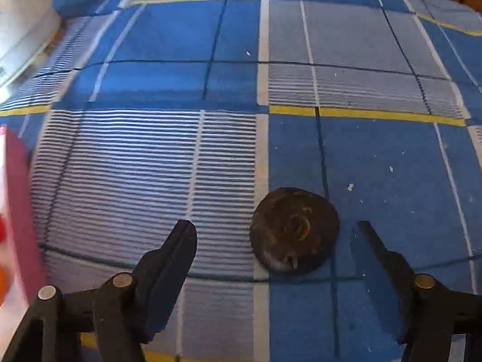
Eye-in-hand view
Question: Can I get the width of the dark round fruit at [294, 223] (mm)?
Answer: Probably around 41 mm.

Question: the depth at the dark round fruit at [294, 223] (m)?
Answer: I'd estimate 0.124 m.

